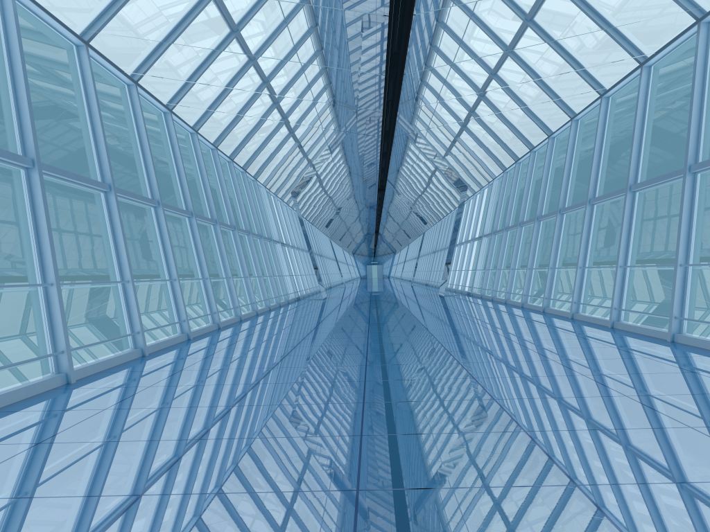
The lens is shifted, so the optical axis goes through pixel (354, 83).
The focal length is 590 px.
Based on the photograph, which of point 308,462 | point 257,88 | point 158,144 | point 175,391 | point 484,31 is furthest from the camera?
point 158,144

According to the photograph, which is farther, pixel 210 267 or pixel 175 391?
pixel 210 267

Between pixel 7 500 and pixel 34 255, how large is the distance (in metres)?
59.3

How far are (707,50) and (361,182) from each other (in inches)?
453

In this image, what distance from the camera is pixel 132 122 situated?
111ft

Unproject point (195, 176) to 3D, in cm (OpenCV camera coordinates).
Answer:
(-804, 472, 2952)

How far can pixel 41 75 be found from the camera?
39244mm

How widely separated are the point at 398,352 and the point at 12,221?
112 ft

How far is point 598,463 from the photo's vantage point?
9.84 ft

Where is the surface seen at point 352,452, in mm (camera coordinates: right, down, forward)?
(-14, 2074, 3292)

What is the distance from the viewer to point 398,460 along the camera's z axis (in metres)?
3.12

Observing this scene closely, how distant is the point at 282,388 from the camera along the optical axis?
17.1ft

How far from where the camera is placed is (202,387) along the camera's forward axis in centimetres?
538

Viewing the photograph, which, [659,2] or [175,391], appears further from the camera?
[659,2]

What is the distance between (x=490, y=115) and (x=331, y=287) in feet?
110

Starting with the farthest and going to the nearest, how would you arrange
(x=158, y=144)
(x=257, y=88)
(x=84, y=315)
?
1. (x=158, y=144)
2. (x=84, y=315)
3. (x=257, y=88)

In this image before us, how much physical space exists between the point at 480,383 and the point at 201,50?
5.61m

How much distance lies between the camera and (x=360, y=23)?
655cm

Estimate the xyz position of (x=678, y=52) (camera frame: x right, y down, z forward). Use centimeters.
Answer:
(2117, -198, 3842)

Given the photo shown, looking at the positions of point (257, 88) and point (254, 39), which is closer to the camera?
point (254, 39)

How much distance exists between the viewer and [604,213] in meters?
28.6

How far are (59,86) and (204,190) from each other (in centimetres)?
2852

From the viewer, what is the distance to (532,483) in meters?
2.74
